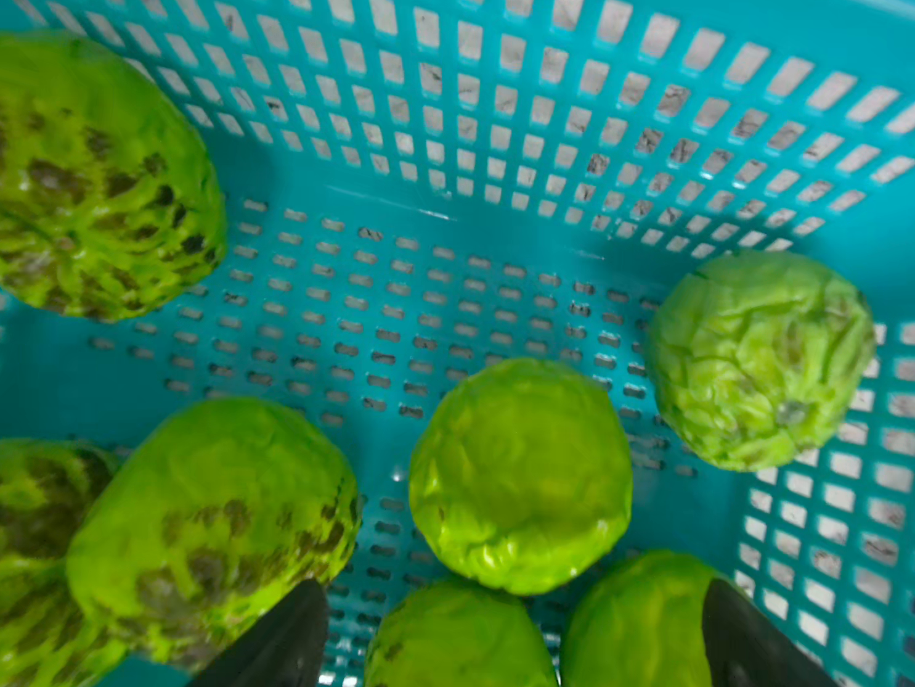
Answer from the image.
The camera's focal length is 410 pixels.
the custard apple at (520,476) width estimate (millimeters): 70
